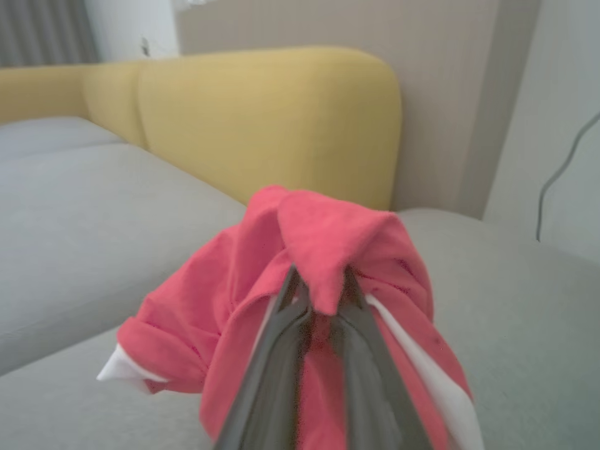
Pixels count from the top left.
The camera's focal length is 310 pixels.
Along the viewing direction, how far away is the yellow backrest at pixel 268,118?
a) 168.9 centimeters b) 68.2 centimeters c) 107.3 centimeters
b)
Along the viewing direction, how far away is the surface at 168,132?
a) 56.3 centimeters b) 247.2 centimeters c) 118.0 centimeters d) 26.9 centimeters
c)
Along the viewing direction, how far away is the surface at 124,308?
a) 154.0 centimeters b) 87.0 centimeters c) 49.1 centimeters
c)
